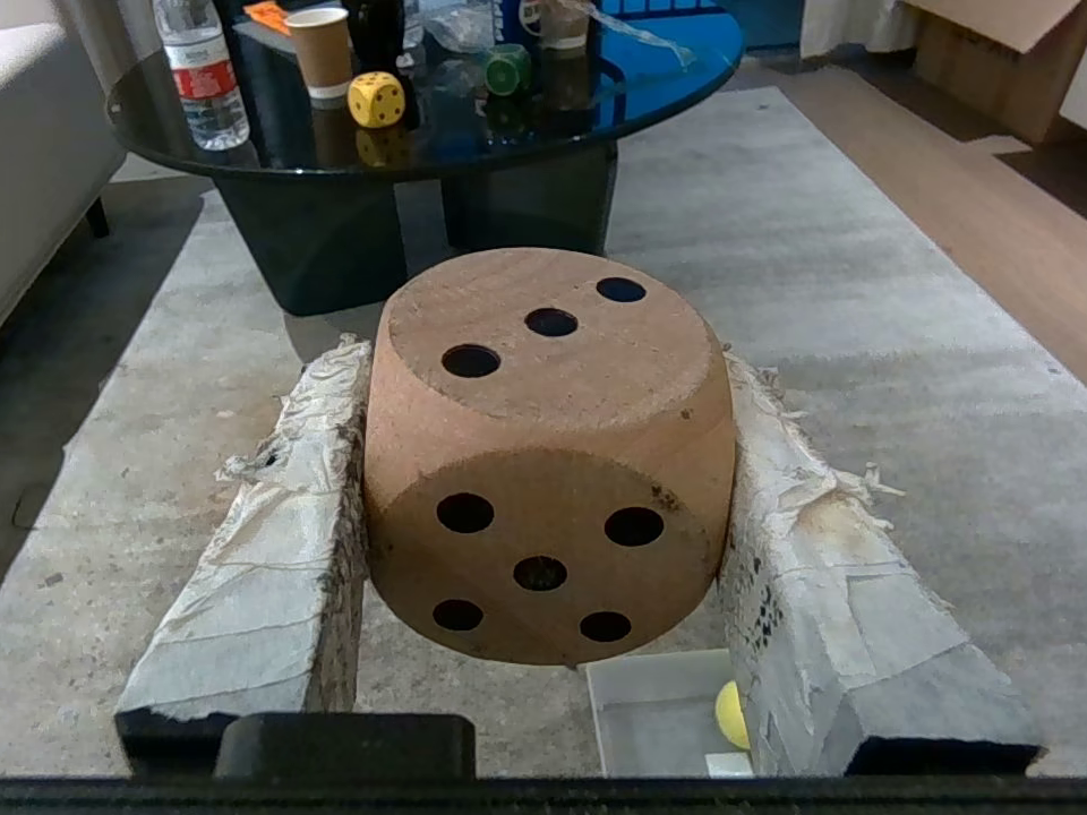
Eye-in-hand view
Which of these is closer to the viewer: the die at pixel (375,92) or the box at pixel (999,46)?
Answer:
die
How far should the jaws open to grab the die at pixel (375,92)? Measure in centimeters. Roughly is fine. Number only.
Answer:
7
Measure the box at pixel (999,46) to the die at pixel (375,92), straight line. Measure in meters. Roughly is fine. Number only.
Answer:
1.64
